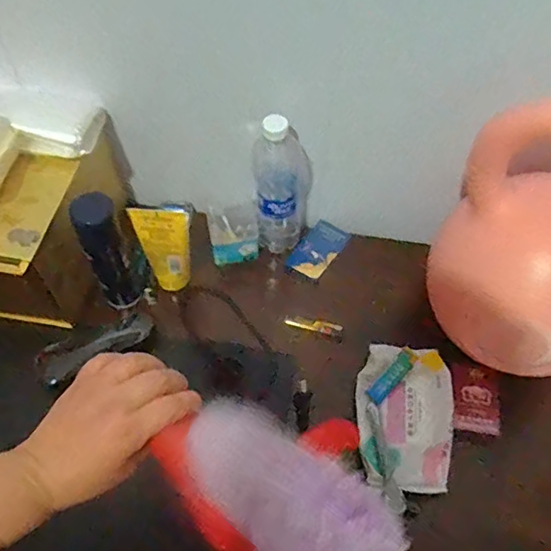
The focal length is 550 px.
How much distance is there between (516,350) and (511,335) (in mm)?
18

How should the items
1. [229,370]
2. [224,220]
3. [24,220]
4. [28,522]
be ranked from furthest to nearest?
[224,220] > [229,370] > [24,220] > [28,522]

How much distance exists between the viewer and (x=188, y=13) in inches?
27.08

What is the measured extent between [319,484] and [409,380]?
353 mm

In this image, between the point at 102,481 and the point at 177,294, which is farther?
the point at 177,294

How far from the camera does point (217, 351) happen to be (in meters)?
0.754

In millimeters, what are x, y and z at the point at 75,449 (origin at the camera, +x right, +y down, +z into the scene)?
(-149, 129, 411)

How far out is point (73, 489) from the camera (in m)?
0.412

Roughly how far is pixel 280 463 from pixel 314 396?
0.331 metres

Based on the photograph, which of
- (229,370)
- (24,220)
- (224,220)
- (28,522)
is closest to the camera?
(28,522)

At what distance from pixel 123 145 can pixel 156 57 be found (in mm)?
144

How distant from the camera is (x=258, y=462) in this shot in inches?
14.98

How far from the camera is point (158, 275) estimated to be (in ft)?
2.495

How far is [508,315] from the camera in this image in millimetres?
612

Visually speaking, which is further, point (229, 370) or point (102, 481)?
point (229, 370)

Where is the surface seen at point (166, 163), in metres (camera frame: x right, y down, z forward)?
(-0.161, -0.166, 0.816)

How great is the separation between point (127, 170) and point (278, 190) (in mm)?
249

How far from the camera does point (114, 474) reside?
0.435 meters

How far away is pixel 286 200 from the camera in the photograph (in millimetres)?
747

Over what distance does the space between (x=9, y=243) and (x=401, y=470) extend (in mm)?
517

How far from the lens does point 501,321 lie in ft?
2.024

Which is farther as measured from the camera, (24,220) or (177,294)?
(177,294)

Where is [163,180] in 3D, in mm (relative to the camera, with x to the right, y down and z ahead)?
(-170, -143, 835)
